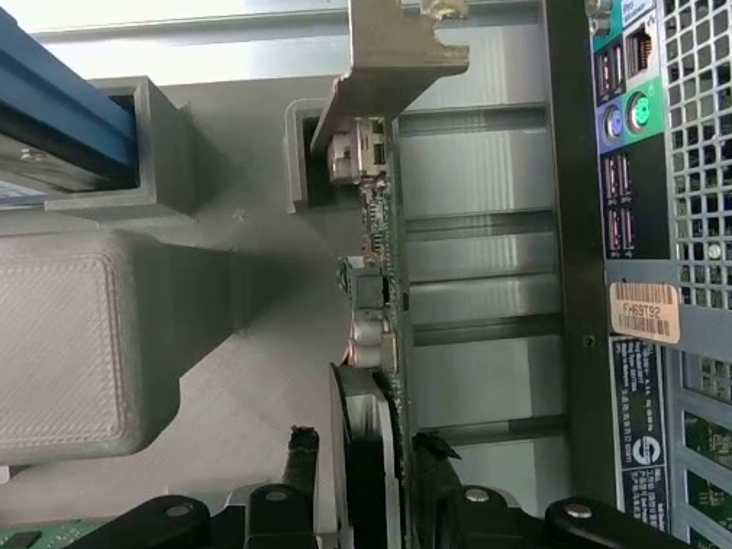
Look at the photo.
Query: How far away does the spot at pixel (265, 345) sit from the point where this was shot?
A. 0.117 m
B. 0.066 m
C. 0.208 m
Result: C.
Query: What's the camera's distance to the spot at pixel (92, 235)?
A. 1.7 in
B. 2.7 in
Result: B.
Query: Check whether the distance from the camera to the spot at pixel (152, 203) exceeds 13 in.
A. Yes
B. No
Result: B.
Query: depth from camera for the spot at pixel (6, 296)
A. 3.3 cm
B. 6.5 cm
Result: B.
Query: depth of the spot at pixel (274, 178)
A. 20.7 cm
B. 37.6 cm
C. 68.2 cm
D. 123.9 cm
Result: A.
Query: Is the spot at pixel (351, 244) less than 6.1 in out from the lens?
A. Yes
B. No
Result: B.
